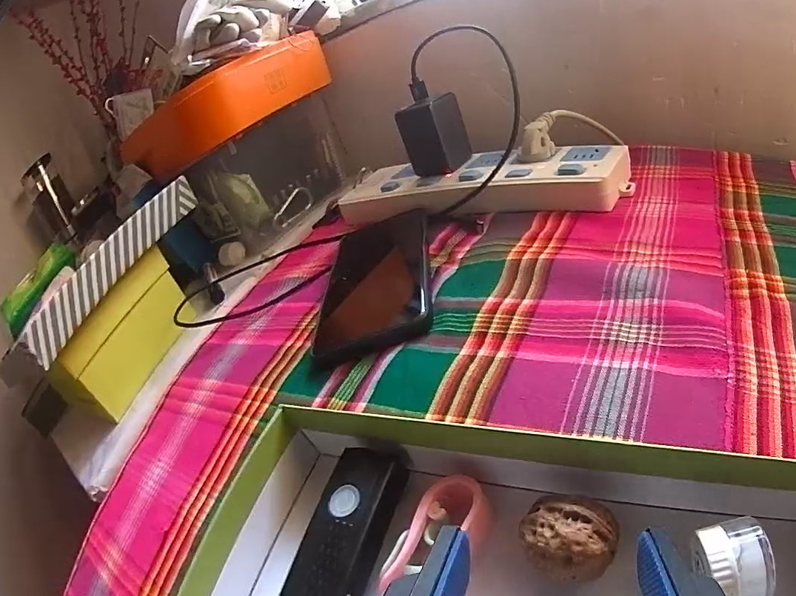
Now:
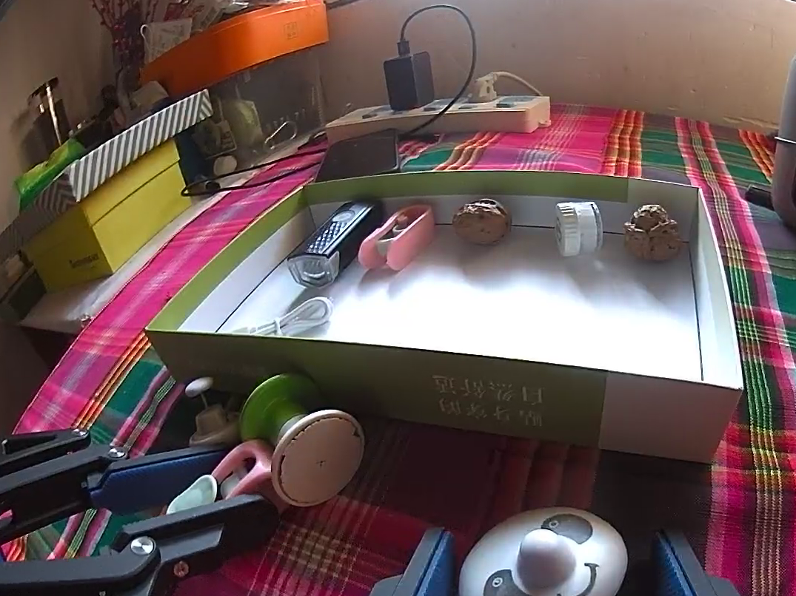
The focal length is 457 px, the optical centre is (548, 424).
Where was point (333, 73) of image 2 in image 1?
[345, 117]
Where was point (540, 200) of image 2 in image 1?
[663, 481]
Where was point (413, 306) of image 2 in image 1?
out of view
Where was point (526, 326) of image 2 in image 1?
out of view
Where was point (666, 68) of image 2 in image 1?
[768, 90]
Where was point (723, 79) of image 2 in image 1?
out of view
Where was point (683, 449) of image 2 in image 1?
out of view
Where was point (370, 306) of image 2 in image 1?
out of view
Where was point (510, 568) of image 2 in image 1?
out of view
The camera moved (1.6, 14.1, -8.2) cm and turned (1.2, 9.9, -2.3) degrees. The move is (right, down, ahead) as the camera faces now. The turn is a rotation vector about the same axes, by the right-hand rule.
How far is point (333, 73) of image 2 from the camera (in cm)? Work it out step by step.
Match in image 1: (345, 117)
Lens distortion: too large to triangulate
Depth by eye ≈ 45.8 cm
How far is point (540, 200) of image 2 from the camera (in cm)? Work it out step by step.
Match in image 1: (663, 481)
Lens distortion: too large to triangulate
Depth by eye ≈ 22.2 cm
